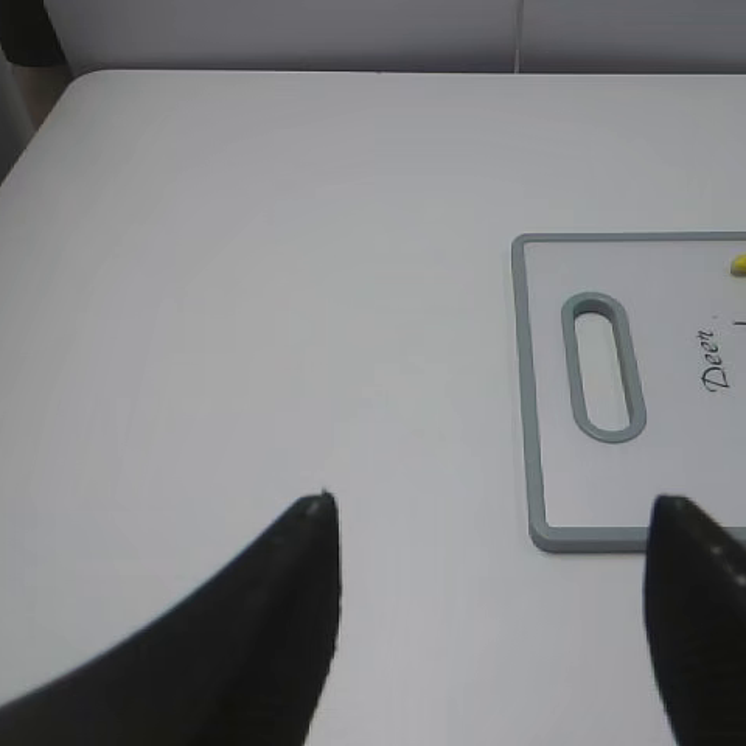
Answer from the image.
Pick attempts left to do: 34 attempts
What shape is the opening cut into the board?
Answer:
It is a long slot with rounded ends.
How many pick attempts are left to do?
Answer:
34 attempts
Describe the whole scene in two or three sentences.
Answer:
A mostly bare white table fills the view, with a white board edged in grey lying at the right and running out of the frame. The board has a slot cut in it, some dark handwriting and a small bit of something yellow near the photo's edge. Two dark gripper fingers reach in from the bottom.
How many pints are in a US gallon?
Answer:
There are 8 pints in a US gallon.
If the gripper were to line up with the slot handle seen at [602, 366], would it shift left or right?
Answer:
Right
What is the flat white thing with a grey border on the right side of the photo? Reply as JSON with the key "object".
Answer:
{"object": "board"}
